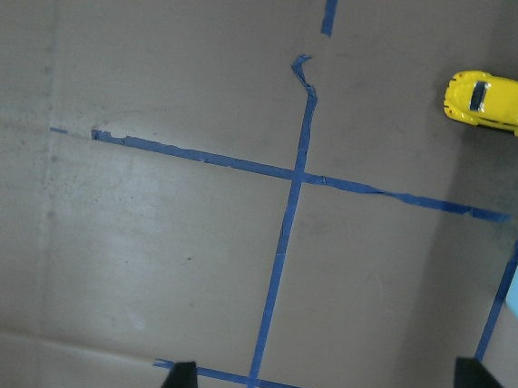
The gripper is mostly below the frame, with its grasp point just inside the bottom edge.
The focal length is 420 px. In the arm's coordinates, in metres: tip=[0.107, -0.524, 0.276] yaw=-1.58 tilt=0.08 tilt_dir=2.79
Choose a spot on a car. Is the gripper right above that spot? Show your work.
Car: pixel (481, 99)
Spot straight below the gripper: (311, 229)
Error right in the picture ≈ 0.151 m
Error up in the picture ≈ 0.124 m
Picture right, in the arm's axes = (cos(yaw), sin(yaw)) = (cos(-1.58), sin(-1.58)) = (-0.009, -1.000)
Picture up, in the arm's axes = (-sin(yaw), cos(yaw)) = (1.000, -0.009)
Move = error right × picture right + error up × picture up = 0.151 × (-0.009, -1.000) + 0.124 × (1.000, -0.009) = (0.123, -0.152) m
Target = tip + move = (0.107, -0.524) + (0.123, -0.152) = (0.230, -0.676) m
Length of the move = √(0.123² + (-0.152)²) = 0.196 m
Lined up (within 0.02 m)? 0.196 ≥ 0.02, so no
